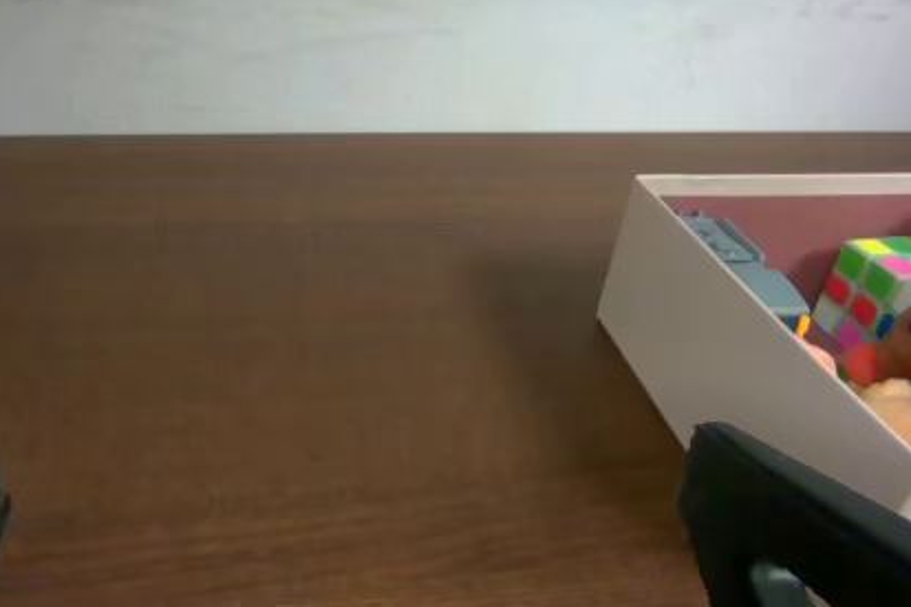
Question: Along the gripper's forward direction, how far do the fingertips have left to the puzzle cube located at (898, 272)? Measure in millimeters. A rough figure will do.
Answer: 248 mm

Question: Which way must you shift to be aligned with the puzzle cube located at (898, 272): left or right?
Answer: Right

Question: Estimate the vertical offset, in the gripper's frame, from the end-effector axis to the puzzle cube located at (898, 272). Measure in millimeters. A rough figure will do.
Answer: Down by 119 mm

